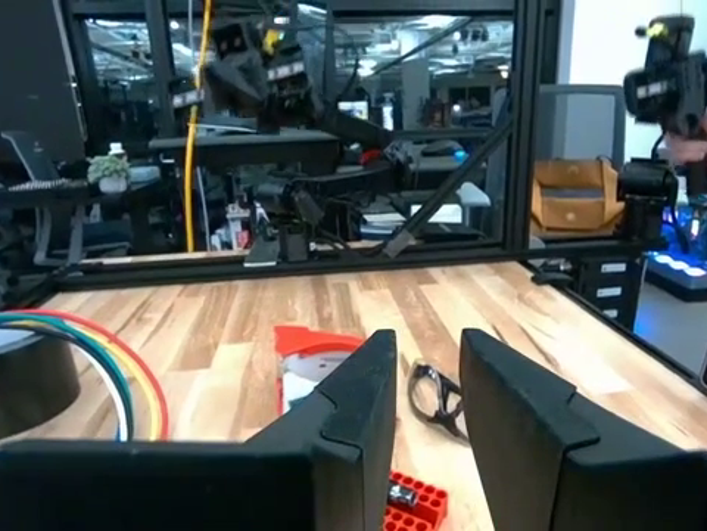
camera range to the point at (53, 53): 324cm
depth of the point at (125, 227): 297cm
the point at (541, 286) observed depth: 68cm
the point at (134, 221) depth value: 229cm
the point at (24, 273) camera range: 317cm
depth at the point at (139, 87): 371cm
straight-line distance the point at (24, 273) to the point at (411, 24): 337cm
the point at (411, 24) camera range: 385cm
